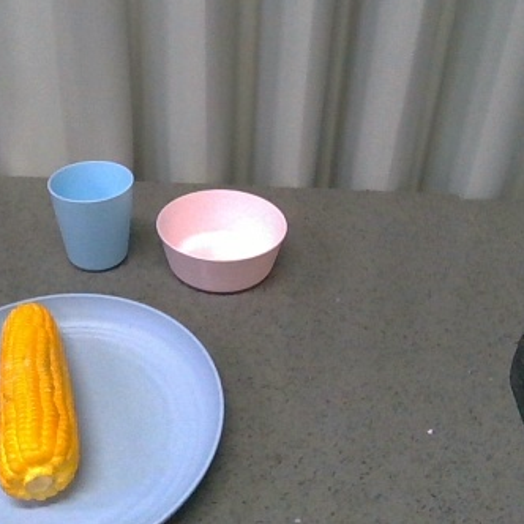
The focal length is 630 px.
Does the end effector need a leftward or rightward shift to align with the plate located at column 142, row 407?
left
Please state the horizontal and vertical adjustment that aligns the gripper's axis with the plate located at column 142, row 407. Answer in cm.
left by 4.2 centimeters, down by 27.1 centimeters
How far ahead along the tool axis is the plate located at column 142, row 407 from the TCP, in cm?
about 23.5 centimeters
